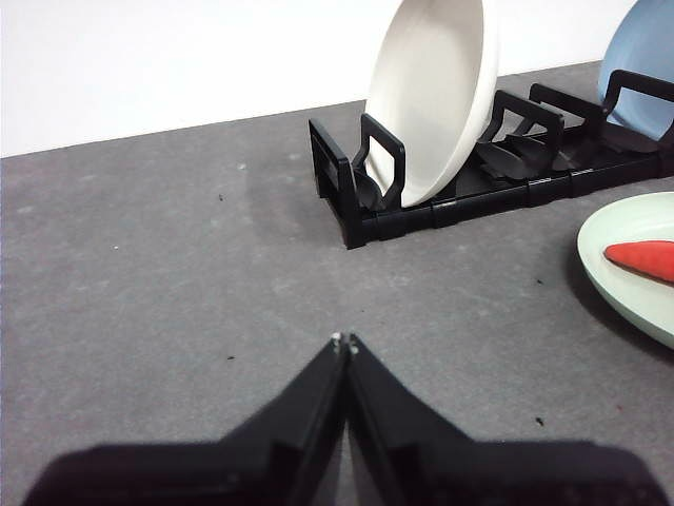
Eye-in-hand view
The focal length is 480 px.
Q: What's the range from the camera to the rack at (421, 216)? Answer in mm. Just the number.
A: 408
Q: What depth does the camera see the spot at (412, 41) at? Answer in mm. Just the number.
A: 455
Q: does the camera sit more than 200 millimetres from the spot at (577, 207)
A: Yes
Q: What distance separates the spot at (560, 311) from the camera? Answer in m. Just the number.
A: 0.32
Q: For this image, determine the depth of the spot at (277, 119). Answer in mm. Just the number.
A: 716
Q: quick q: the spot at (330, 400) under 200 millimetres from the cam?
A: Yes
